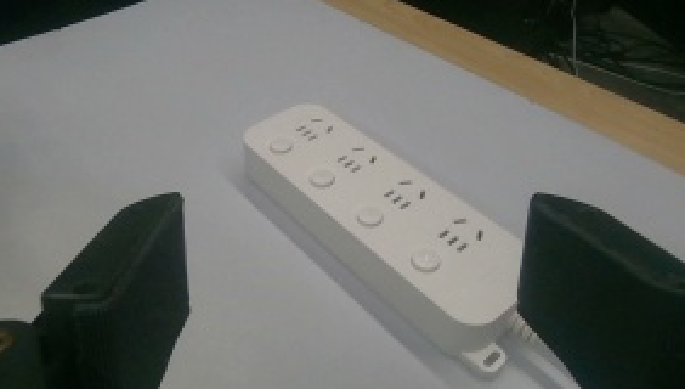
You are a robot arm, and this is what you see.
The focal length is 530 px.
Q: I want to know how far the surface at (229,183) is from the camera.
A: around 36.4 cm
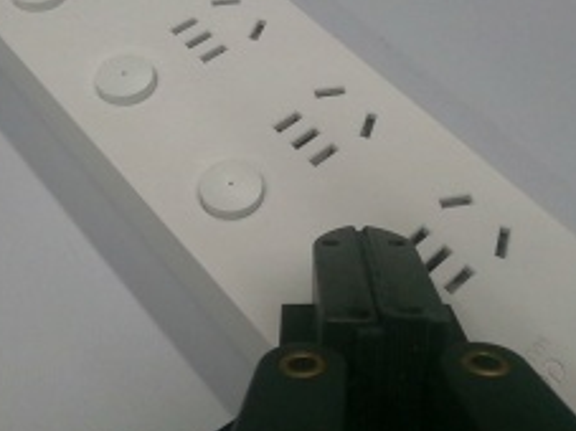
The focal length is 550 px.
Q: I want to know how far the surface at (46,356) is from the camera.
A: around 13.6 cm
